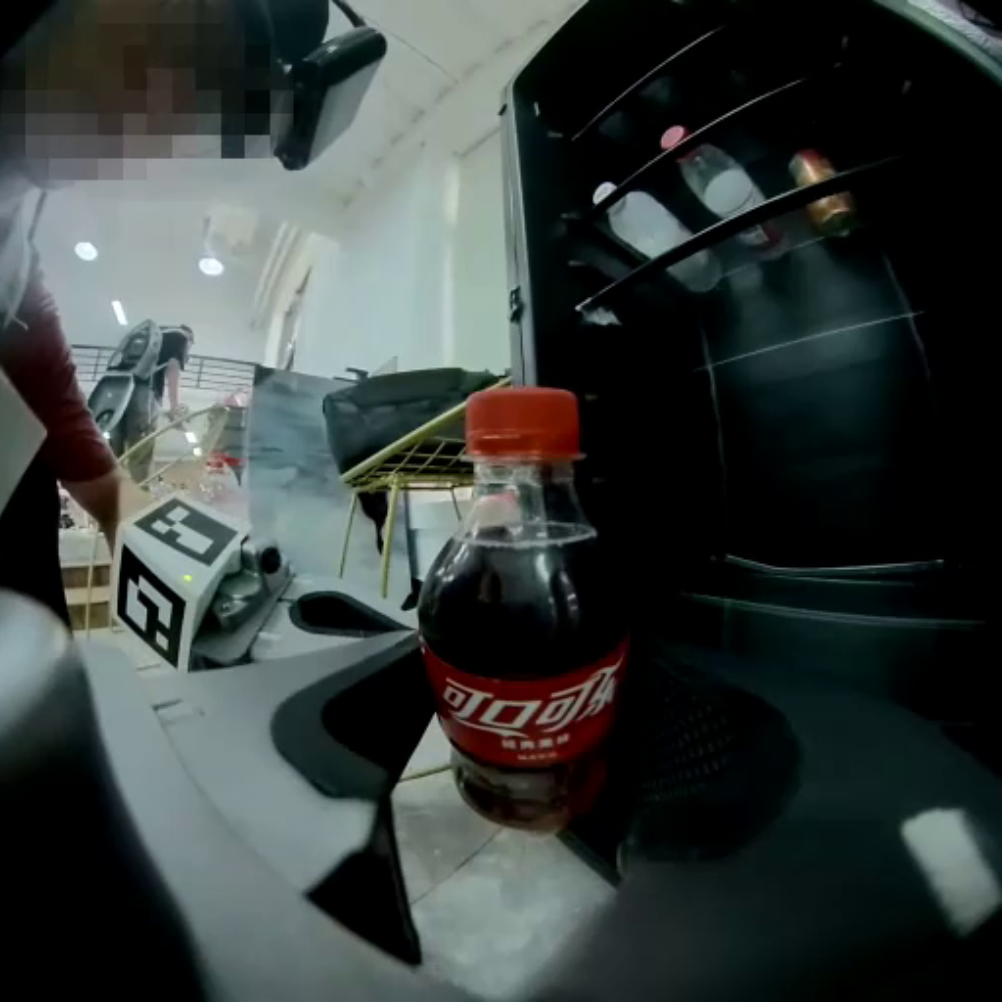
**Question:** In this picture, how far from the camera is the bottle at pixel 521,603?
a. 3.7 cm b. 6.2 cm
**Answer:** b. 6.2 cm

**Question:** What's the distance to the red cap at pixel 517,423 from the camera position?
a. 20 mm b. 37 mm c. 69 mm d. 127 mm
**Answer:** c. 69 mm

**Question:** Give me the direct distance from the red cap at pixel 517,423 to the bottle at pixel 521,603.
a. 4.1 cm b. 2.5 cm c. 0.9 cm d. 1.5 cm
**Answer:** a. 4.1 cm

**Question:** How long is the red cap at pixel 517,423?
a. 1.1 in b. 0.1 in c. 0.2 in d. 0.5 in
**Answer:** a. 1.1 in

